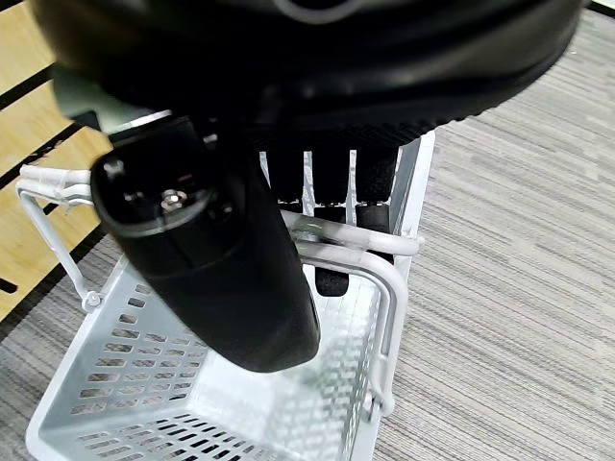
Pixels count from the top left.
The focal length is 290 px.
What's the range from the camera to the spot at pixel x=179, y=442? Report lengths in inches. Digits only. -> 11.3
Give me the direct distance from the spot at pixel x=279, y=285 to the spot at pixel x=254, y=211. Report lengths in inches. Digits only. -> 0.8
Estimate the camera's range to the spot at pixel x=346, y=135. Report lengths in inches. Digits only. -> 2.9
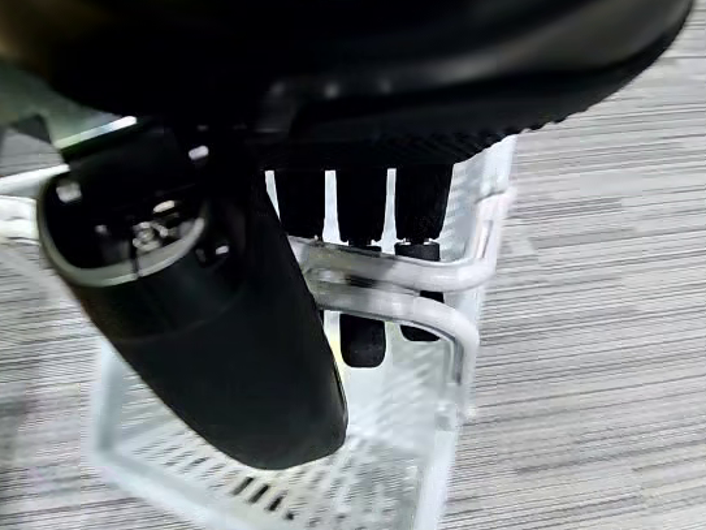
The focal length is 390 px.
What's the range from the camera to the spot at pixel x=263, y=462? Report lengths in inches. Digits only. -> 3.2
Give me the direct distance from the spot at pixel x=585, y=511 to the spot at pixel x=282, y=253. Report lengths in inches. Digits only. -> 28.3
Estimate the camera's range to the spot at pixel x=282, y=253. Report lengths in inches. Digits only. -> 2.5
